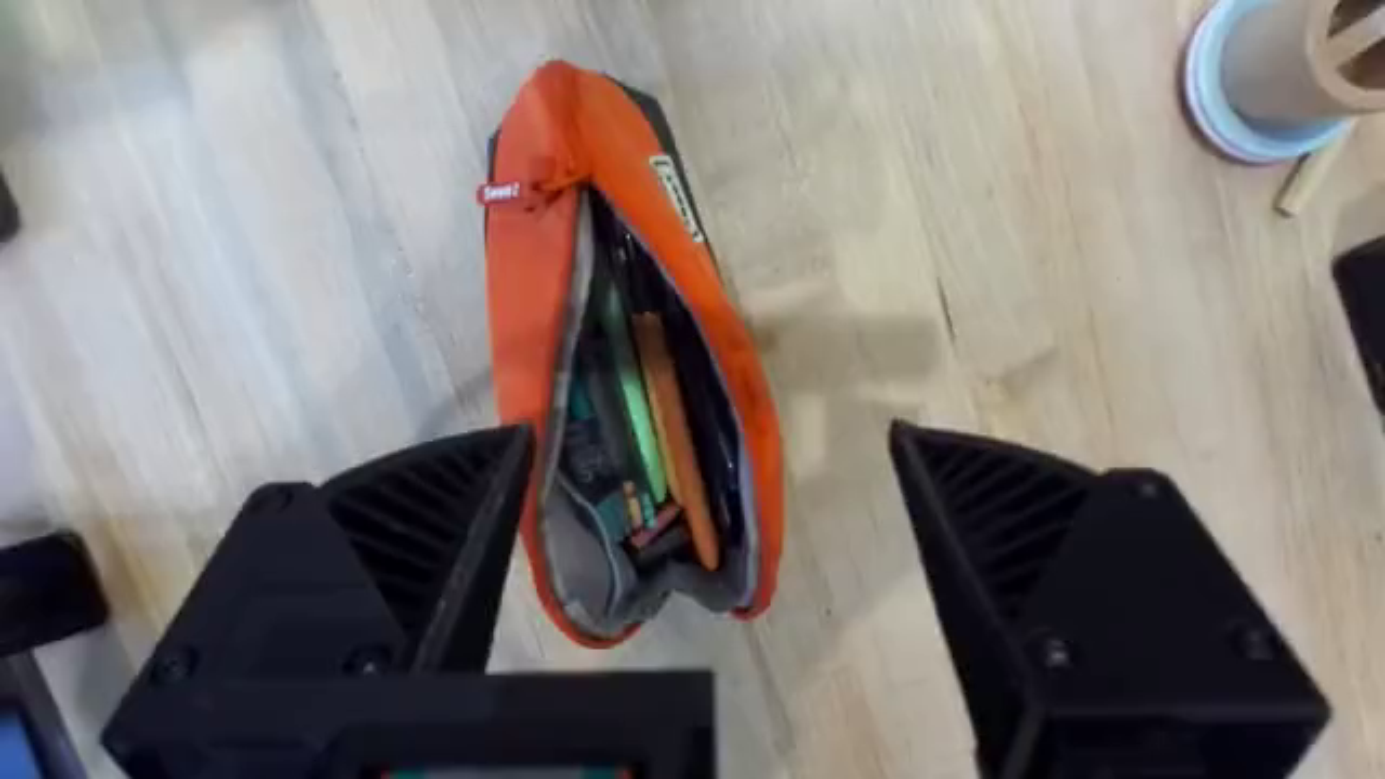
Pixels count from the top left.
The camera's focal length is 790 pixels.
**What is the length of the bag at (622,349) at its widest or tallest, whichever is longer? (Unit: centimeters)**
21.4 centimeters

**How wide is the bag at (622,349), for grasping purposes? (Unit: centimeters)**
9.5 centimeters

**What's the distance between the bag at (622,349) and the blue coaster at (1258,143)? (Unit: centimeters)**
29.8 centimeters

